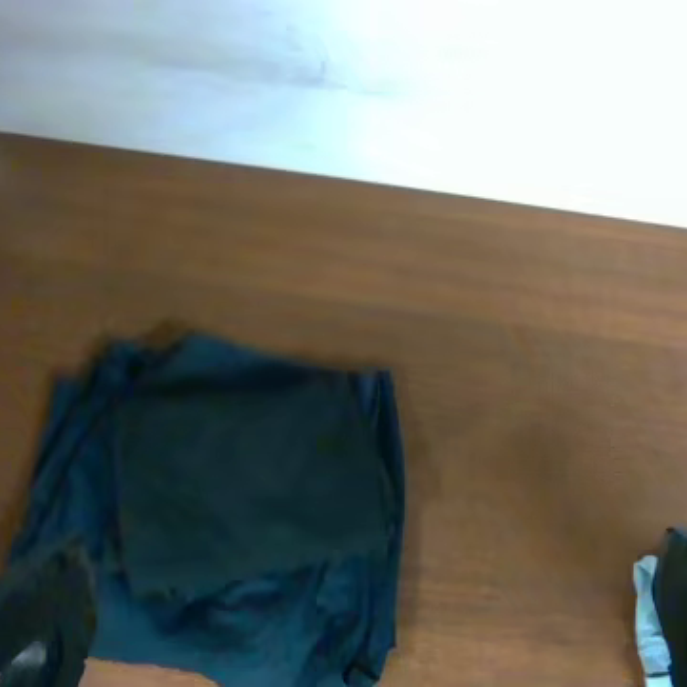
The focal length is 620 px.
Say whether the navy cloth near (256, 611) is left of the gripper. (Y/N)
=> Y
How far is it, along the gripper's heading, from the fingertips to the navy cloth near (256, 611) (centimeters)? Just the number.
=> 23.5
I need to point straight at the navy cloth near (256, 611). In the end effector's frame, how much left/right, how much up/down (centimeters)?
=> left by 8.6 / down by 28.5
